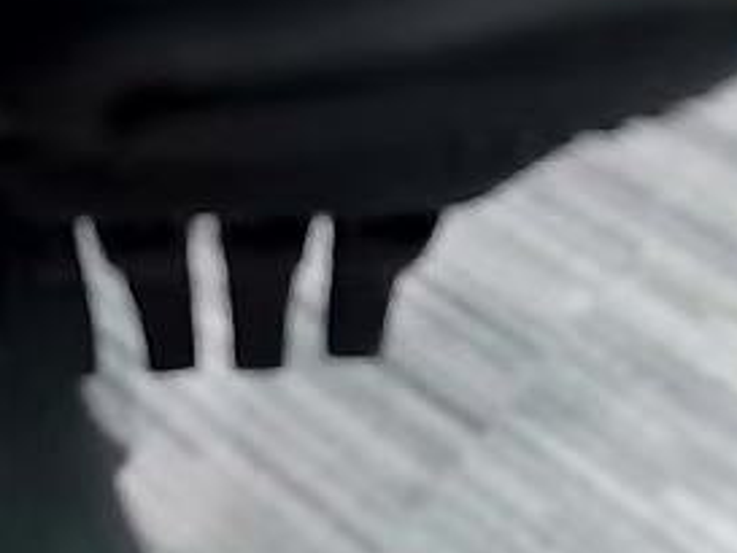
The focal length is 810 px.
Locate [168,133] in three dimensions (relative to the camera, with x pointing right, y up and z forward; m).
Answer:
(-0.016, 0.011, 0.064)

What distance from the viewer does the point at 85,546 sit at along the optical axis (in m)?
0.083

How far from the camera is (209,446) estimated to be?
0.570 meters

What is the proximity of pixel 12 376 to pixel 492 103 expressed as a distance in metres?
0.049

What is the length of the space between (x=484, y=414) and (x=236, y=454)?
0.177 metres

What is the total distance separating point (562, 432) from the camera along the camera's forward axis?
0.581 m

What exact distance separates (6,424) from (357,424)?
51.4 centimetres

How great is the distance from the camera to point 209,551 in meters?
0.539

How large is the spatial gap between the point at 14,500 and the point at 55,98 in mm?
40

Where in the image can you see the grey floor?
[684,511]

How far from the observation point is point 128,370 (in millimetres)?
593

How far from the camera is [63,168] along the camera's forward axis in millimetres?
65

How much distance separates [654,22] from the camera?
6.3 centimetres

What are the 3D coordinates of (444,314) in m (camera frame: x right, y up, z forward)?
(0.055, -0.028, 0.618)

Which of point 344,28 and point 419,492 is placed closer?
point 344,28

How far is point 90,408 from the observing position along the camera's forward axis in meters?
0.086

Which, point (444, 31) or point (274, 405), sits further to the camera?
point (274, 405)
